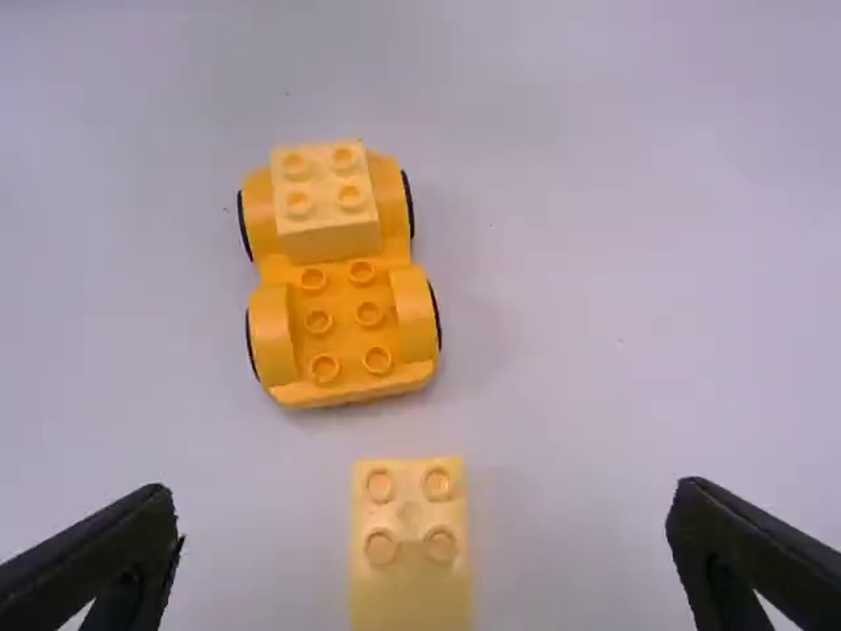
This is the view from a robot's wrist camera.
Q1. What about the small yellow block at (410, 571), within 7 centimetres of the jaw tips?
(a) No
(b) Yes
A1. b

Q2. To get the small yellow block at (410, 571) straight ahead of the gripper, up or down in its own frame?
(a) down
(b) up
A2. a

